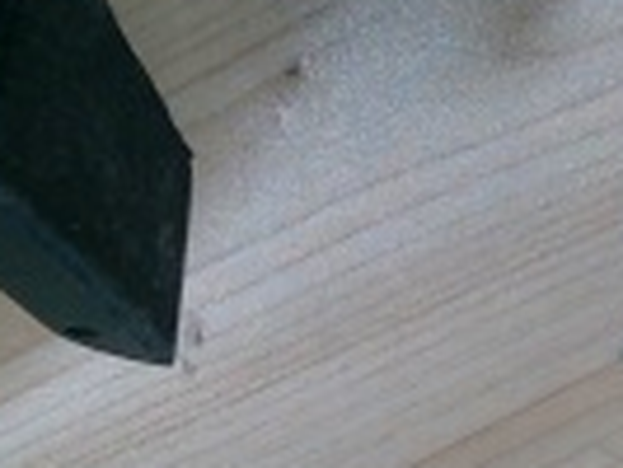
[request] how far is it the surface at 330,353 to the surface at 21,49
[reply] 8.9 centimeters.
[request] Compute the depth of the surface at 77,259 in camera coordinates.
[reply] 8.9 centimeters.
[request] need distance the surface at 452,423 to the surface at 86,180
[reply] 9.3 centimeters.
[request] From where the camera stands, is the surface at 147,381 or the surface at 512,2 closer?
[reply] The surface at 512,2.
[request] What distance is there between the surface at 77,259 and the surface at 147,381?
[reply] 7.9 centimeters.
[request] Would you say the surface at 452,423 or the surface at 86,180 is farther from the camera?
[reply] The surface at 452,423.
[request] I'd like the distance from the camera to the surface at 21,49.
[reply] 8.2 centimeters.
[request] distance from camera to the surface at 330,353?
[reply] 16.1 centimeters.
